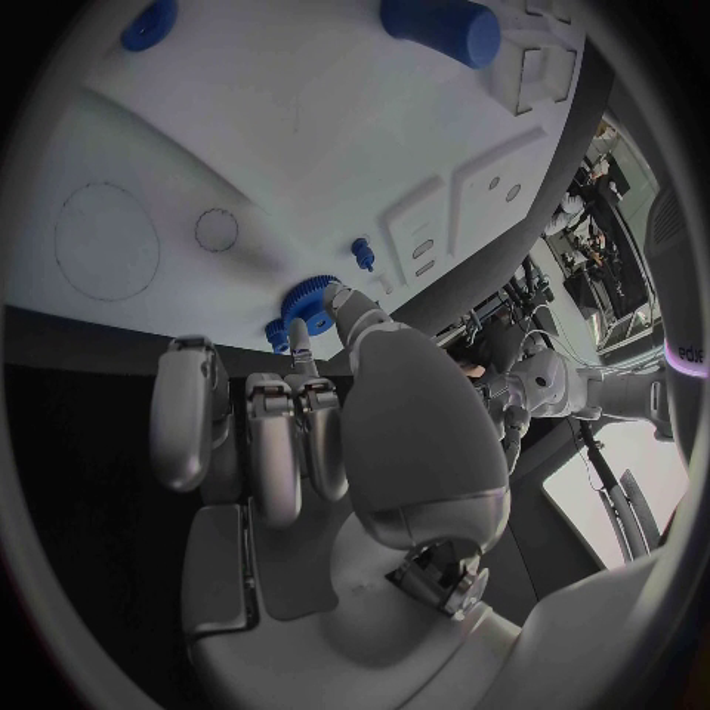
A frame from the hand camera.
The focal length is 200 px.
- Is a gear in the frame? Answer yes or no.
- Yes.
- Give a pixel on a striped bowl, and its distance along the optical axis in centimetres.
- This photo doesn't show any striped bowl.
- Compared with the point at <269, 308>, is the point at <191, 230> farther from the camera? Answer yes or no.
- No.
